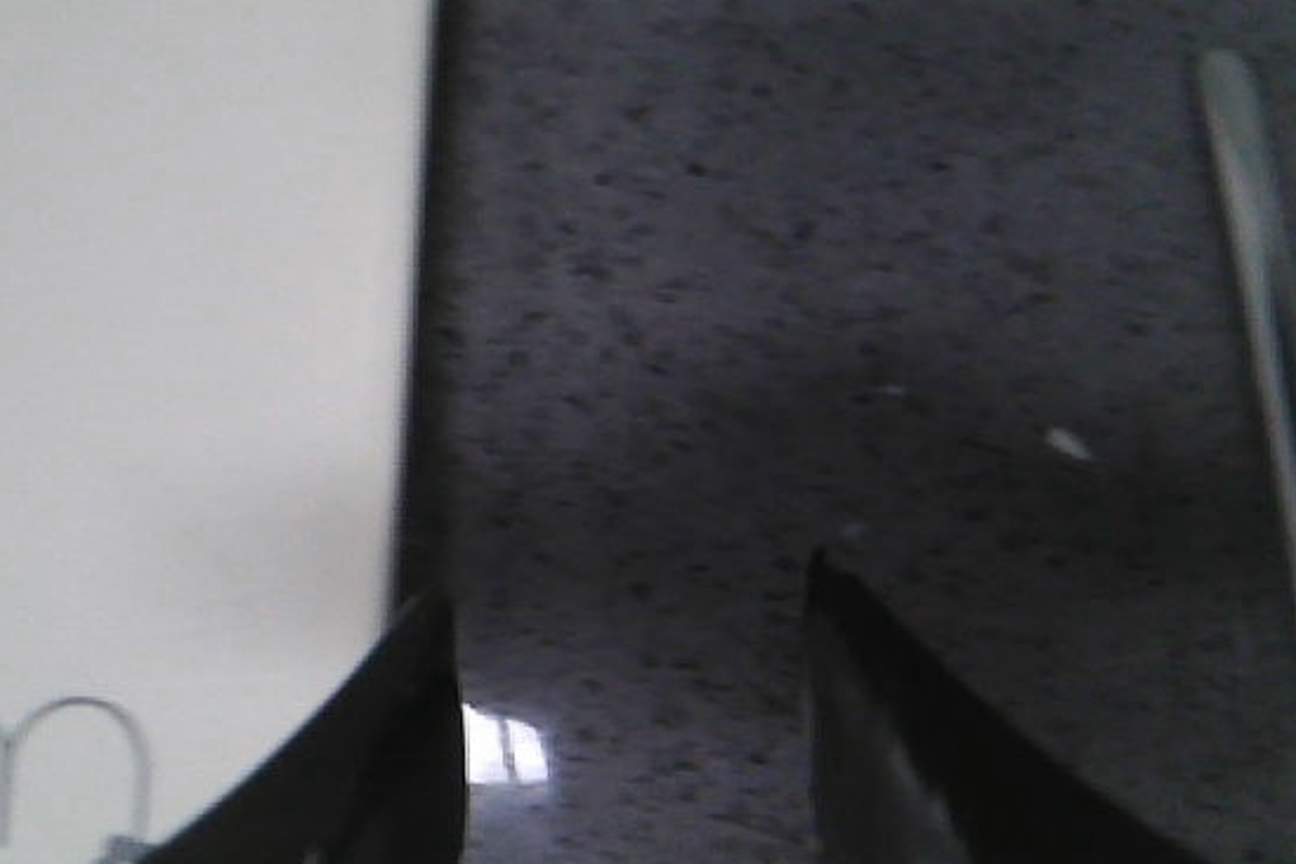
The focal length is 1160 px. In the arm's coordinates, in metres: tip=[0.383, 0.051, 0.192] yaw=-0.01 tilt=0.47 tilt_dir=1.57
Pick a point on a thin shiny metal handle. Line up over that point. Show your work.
Thin shiny metal handle: at (1228, 95)
Going straight down, the gripper lands at: (639, 598)
Error right in the picture ~ 0.102 m
Error up in the picture ~ 0.083 m
Picture right, in the arm's axes = (cos(yaw), sin(yaw)) = (cos(-0.01), sin(-0.01)) = (1.000, -0.010)
Picture up, in the arm's axes = (-sin(yaw), cos(yaw)) = (0.010, 1.000)
Move = error right * picture right + error up * picture up = 0.102 * (1.000, -0.010) + 0.083 * (0.010, 1.000) = (0.103, 0.082) m
Target = tip + move = (0.383, 0.051) + (0.103, 0.082) = (0.486, 0.133) m
Length of the move = sqrt(0.103**2 + 0.082**2) = 0.132 m
Lined up before moving (within 0.02 m)? 0.132 >= 0.02, so no
